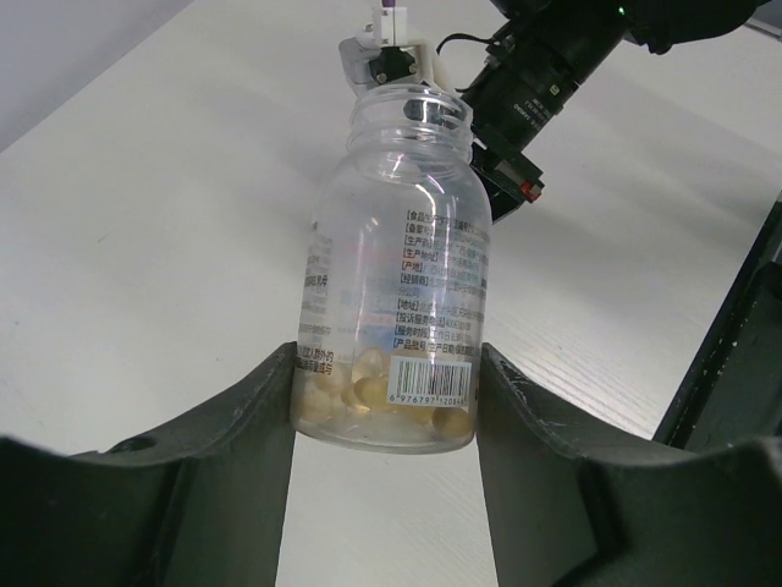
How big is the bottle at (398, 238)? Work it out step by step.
Actual span ≈ 9.3 cm
Edge pixels: (379, 450), (412, 85)
Span in the image = √((412 − 379)² + (450 − 85)²) = 366 px
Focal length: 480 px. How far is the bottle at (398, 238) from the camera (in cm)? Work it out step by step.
Depth = focal length × actual span ÷ span in the image = 480 × 9.3 ÷ 366 = 12.2 cm
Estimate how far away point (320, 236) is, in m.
0.13
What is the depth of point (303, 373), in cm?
12.3
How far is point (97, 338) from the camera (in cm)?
43.6
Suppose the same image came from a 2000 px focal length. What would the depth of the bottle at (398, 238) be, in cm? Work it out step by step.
Depth = focal length × actual span ÷ span in the image = 2000 × 9.3 ÷ 366 = 50.8 cm
